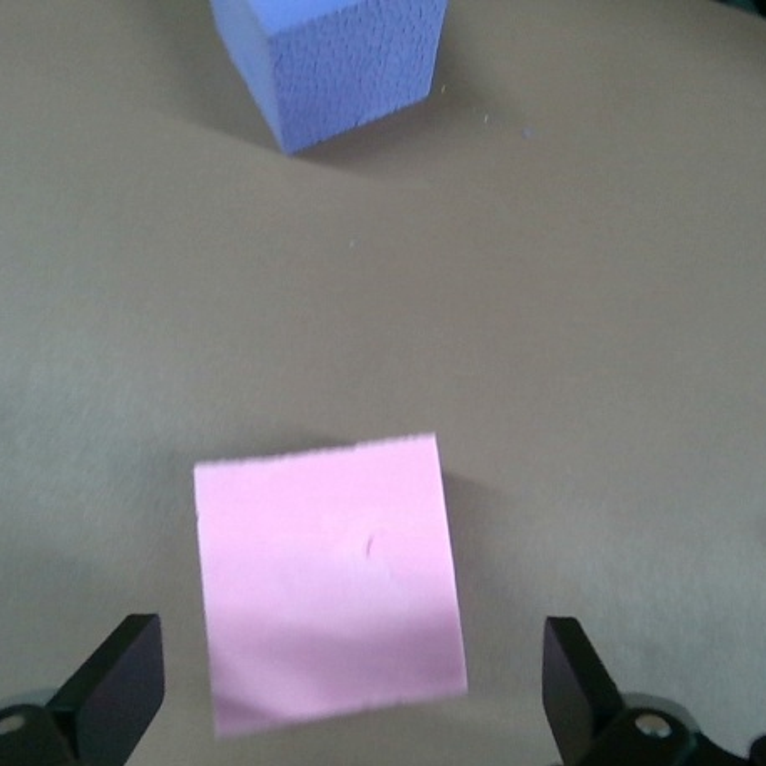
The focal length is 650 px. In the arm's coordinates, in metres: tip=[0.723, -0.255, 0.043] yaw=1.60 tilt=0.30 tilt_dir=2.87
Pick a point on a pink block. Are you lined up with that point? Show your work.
Pink block: pixel (330, 594)
Going straight down, the gripper lands at: (352, 653)
Offset right in the picture ~ -0.006 m
Offset up in the picture ~ 0.016 m
Picture right, in the arm's axes = (cos(yaw), sin(yaw)) = (cos(1.60), sin(1.60)) = (-0.029, 1.000)
Picture up, in the arm's axes = (-sin(yaw), cos(yaw)) = (-1.000, -0.029)
Move = offset right * picture right + offset up * picture up = -0.006 * (-0.029, 1.000) + 0.016 * (-1.000, -0.029) = (-0.016, -0.006) m
New position = tip + move = (0.723, -0.255) + (-0.016, -0.006) = (0.707, -0.261) m
Distance to move = sqrt((-0.016)**2 + (-0.006)**2) = 0.017 m
Lined up (within 0.02 m)? 0.017 < 0.02, so yes
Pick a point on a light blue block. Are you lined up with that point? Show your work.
Light blue block: pixel (326, 66)
Going straight down, the gripper lands at: (352, 653)
Offset right in the picture ~ -0.008 m
Offset up in the picture ~ 0.175 m
Picture right, in the arm's axes = (cos(yaw), sin(yaw)) = (cos(1.60), sin(1.60)) = (-0.029, 1.000)
Picture up, in the arm's axes = (-sin(yaw), cos(yaw)) = (-1.000, -0.029)
Move = offset right * picture right + offset up * picture up = -0.008 * (-0.029, 1.000) + 0.175 * (-1.000, -0.029) = (-0.175, -0.013) m
New position = tip + move = (0.723, -0.255) + (-0.175, -0.013) = (0.548, -0.268) m
Distance to move = sqrt((-0.175)**2 + (-0.013)**2) = 0.175 m
Lined up (within 0.02 m)? 0.175 >= 0.02, so no
